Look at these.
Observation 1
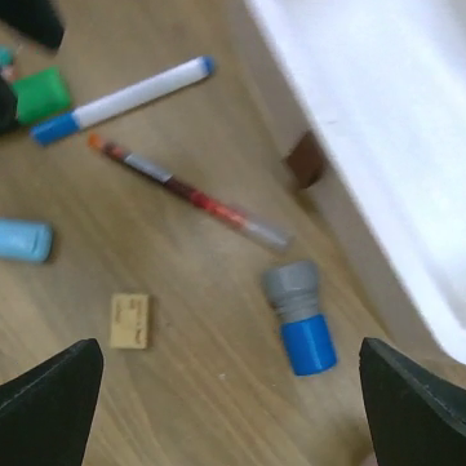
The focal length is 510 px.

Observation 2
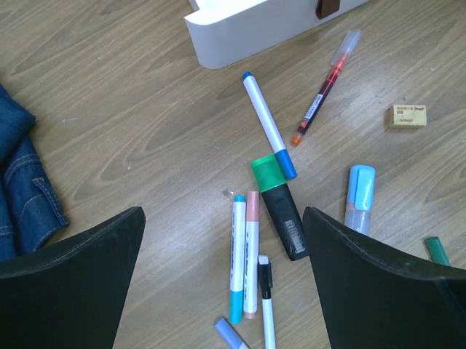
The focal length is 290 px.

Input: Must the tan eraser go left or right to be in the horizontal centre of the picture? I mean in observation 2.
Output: left
